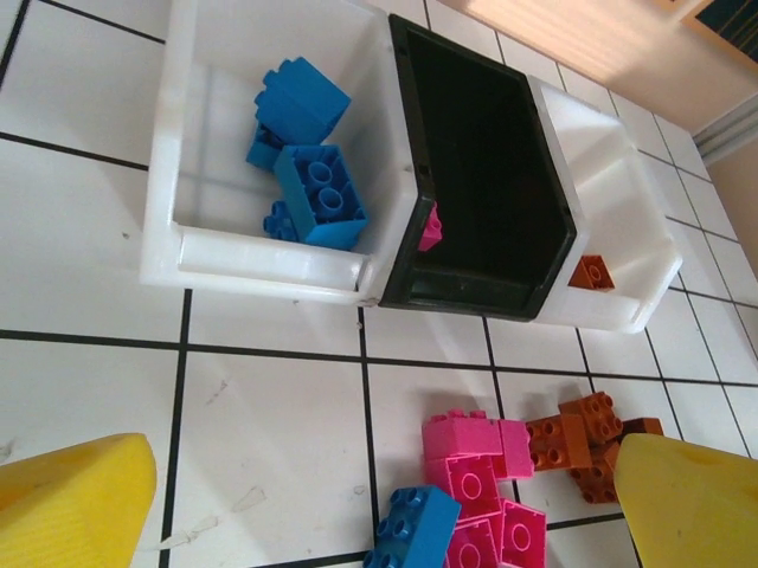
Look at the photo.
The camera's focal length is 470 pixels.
Which vertical direction in the frame gets the blue lego @ (415, 537) over to the pink brick @ (451, 434)?
Answer:
up
which way do i move the gripper sideways to get away from the blue brick @ (327, 212)?
Answer:
right
with the gripper stationary, does the blue lego @ (415, 537) need to move left to line up with it? (Y/N)
Answer:
Y
If the robot picked up the pink brick @ (451, 434), would it need to carry it left or right to reach the blue brick @ (327, 212)?
Answer:
left
The blue lego @ (415, 537) won't move. To reach it, does the blue brick @ (327, 212) go up or down in the image?
Answer:
down
If the gripper travels 7.9 inches the way it's pointing, do its fingertips pass the point level with the pink brick @ (451, 434)? (Y/N)
Answer:
Y
